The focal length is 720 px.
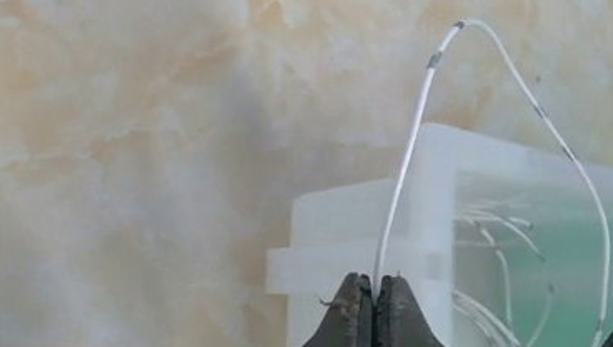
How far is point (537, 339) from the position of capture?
251 mm

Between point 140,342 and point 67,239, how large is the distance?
36 millimetres

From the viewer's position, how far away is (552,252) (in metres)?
0.25

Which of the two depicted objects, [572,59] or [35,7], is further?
[572,59]

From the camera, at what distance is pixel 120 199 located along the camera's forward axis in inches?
8.35

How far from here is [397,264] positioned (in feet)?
0.58

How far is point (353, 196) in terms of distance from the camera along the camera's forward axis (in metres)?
0.23

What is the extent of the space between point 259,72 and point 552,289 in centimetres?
12.8

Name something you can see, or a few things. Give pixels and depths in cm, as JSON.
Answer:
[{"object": "white bin", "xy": [325, 229], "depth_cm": 22.9}]

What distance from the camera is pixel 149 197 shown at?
0.711 ft

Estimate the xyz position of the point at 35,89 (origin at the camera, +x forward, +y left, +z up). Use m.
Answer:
(0.204, 0.073, 0.023)

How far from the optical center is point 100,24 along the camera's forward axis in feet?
0.71

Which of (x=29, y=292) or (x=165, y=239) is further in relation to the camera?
(x=165, y=239)

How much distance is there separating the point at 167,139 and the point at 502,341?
0.457ft

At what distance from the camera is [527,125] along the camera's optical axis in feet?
1.03

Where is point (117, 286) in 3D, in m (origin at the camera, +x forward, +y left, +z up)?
(0.208, 0.053, -0.032)

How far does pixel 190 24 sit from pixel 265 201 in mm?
60

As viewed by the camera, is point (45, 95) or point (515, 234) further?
point (515, 234)
